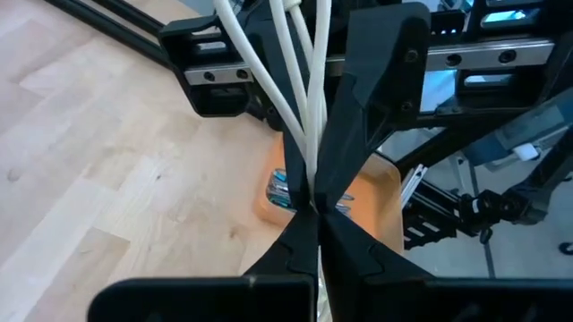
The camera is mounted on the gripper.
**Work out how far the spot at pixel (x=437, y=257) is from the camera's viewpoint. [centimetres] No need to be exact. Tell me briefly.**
The depth is 186 cm.

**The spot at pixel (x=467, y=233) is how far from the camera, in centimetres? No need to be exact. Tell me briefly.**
Somewhere near 68 cm.

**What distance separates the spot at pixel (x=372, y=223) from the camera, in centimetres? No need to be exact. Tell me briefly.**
Looks like 56 cm.

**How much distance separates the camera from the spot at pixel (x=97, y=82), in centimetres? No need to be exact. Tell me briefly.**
The depth is 43 cm.

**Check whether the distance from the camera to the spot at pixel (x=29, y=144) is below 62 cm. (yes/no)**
Yes

